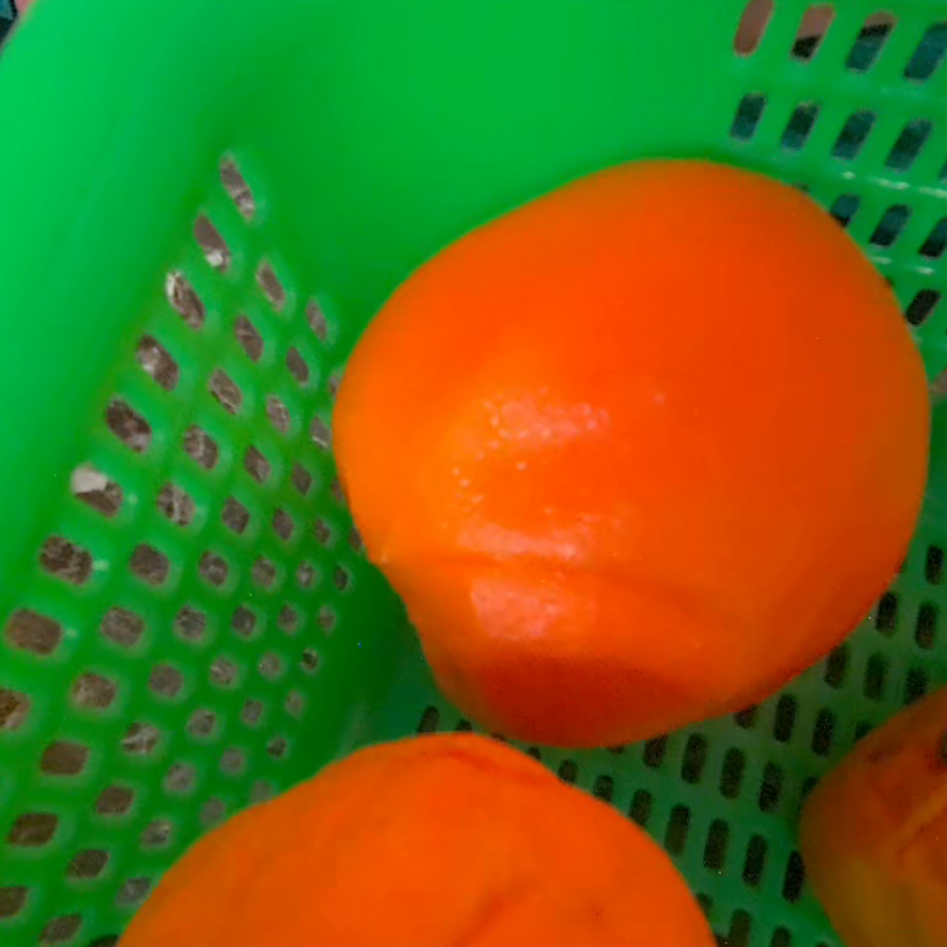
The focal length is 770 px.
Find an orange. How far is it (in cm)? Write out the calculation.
Pixel: (635, 411)
Opposite edges: (389, 578), (904, 321)
Span in pixels = sqrt((904 - 389)**2 + (578 - 321)**2) = 576 px
Real span ~ 6.7 cm
Distance = focal length * real span / span in pixels = 770 * 6.7 / 576 = 9.0 cm
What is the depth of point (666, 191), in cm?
9.4
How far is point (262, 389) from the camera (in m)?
0.100
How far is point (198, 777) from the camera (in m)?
0.108
